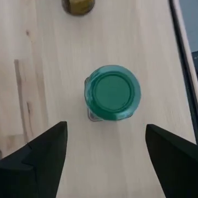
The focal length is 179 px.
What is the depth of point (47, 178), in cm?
7.0
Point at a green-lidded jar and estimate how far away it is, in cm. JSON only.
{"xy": [112, 93], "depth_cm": 14.0}
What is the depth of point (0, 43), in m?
0.406
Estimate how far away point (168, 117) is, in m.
0.245
